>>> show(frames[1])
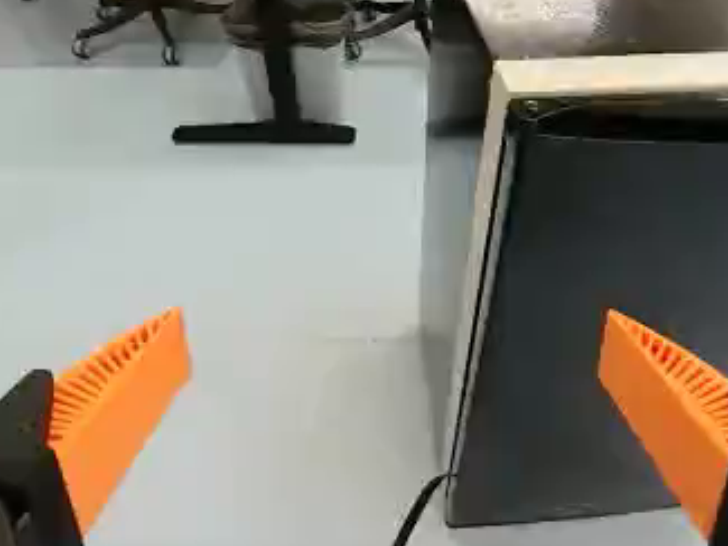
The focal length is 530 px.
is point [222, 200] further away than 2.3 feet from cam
Yes.

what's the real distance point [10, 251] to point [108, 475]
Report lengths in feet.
4.8 feet

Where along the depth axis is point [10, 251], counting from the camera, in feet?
I'd say 4.5 feet.

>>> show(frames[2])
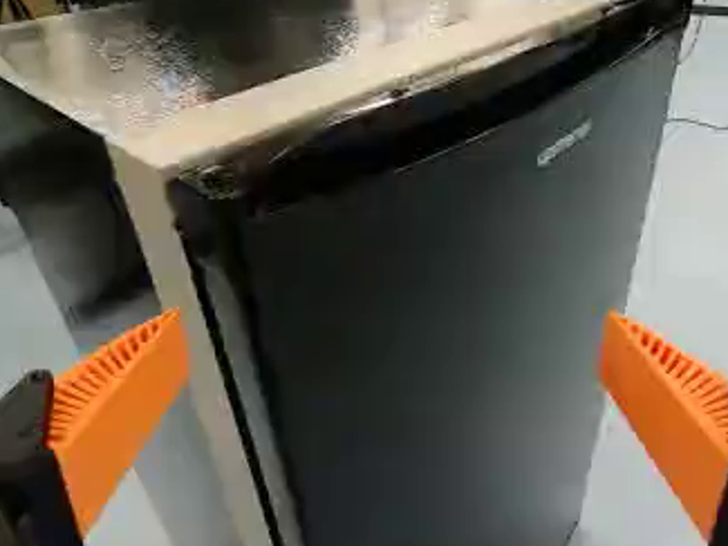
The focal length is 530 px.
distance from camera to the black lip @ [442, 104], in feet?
Its depth is about 0.8 feet.

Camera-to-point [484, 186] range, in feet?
The depth is 0.9 feet.

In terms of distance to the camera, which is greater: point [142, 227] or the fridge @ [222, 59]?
Farther: the fridge @ [222, 59]

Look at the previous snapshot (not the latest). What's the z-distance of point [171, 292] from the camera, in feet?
4.2 feet from the camera.

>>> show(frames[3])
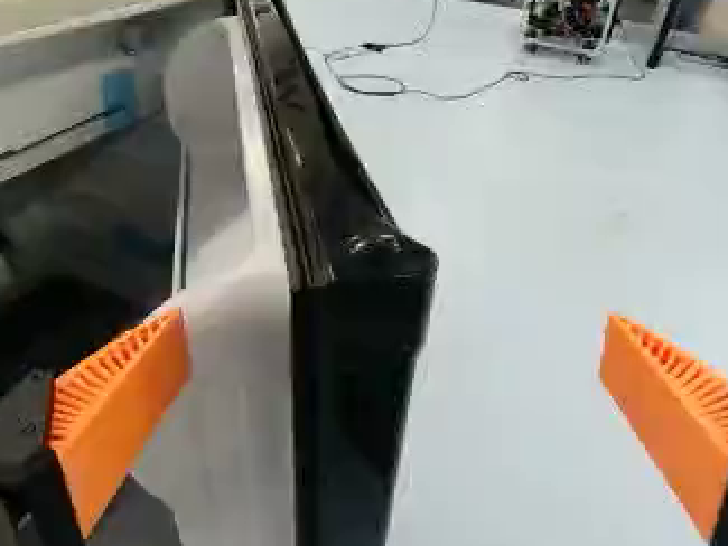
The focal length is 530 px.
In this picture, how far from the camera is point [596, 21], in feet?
Maybe 9.4 feet.

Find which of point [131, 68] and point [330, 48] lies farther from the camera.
That would be point [330, 48].

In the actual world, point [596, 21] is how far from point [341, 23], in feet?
I'd say 5.1 feet.

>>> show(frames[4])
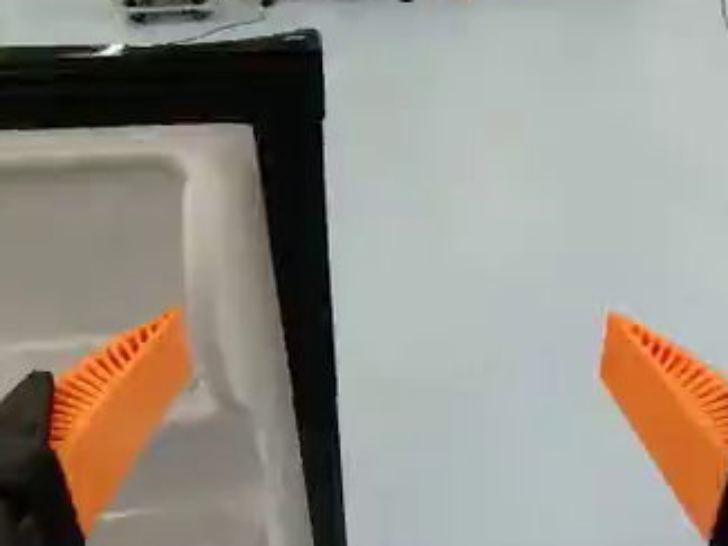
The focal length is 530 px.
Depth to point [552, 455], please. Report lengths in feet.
Estimated at 3.2 feet.

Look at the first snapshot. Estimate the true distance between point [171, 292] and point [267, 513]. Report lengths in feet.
They're about 1.8 feet apart.

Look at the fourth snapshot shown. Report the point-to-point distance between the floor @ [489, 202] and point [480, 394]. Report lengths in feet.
approx 2.3 feet

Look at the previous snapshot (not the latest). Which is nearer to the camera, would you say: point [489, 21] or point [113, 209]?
That would be point [113, 209].

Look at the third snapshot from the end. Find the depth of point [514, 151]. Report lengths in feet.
Roughly 0.9 feet.

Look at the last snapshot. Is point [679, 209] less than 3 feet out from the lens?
No.

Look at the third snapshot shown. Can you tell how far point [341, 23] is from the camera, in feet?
10.8 feet.

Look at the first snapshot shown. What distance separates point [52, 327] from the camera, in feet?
About 4.0 feet from the camera.

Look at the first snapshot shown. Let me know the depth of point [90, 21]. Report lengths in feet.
Its depth is about 7.6 feet.

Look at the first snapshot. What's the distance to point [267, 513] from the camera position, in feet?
Looks like 3.1 feet.

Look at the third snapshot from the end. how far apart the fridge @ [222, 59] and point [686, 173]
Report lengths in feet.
It comes to 6.4 feet.

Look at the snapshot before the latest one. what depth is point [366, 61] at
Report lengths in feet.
Maybe 9.0 feet.

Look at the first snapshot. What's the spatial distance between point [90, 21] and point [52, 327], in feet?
Straight line: 5.7 feet.

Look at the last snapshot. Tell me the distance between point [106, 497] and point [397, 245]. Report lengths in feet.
Just about 4.2 feet.

